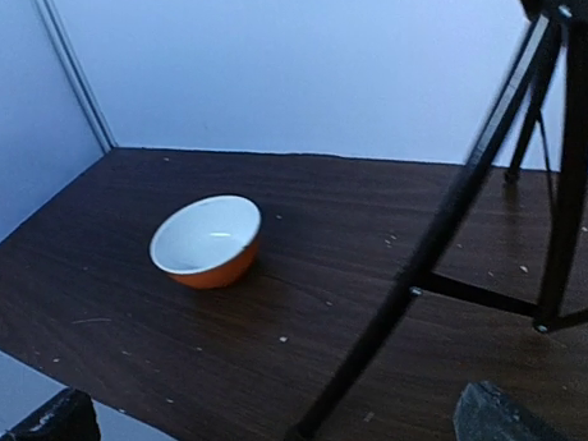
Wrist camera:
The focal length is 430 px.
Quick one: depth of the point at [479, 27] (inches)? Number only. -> 15.6
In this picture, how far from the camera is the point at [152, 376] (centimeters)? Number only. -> 36.7
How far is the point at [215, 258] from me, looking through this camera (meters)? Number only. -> 0.460
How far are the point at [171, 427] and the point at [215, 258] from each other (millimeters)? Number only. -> 192
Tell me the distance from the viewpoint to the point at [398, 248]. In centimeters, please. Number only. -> 42.2
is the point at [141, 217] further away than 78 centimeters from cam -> No.
